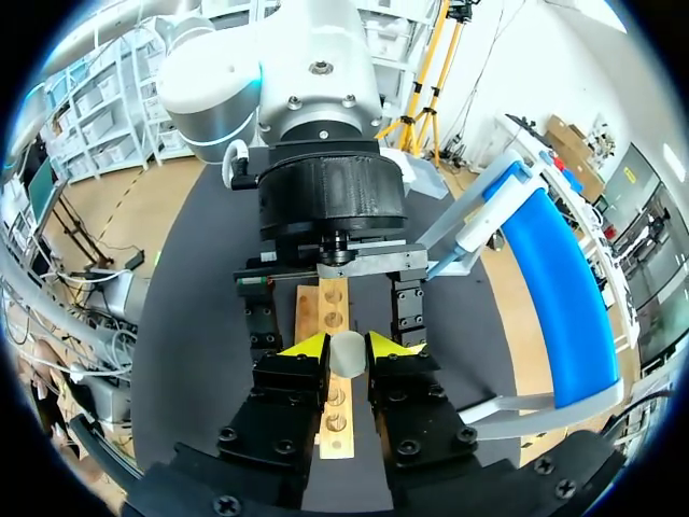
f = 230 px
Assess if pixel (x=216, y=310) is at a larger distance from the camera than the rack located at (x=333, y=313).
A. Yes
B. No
A.
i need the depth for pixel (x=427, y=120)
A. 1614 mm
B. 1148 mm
A.
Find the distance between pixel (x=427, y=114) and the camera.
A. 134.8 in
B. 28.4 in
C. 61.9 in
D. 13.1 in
C.
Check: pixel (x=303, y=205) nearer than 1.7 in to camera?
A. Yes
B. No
B.
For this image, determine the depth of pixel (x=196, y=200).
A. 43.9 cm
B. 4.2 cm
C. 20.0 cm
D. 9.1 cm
A.
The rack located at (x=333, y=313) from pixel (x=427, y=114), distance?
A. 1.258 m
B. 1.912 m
B.
